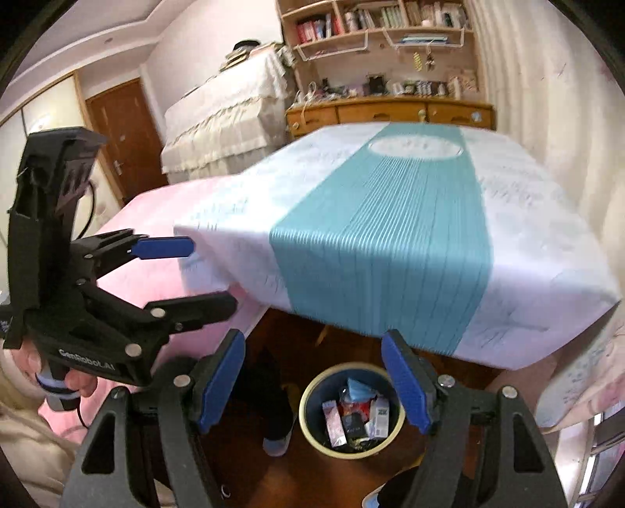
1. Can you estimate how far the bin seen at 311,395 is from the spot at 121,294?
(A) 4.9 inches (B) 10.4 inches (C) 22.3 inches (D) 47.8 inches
(C)
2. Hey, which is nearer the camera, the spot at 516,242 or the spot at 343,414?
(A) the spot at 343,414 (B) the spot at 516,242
(B)
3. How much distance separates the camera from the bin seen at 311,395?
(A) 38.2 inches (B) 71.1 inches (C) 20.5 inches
(C)
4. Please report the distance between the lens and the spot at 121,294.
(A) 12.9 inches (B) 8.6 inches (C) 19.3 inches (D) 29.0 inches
(C)
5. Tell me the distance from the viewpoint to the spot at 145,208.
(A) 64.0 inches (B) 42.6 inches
(B)
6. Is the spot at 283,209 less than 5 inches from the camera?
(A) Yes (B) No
(B)
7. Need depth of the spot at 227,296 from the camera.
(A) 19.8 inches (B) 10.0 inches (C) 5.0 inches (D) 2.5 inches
(C)
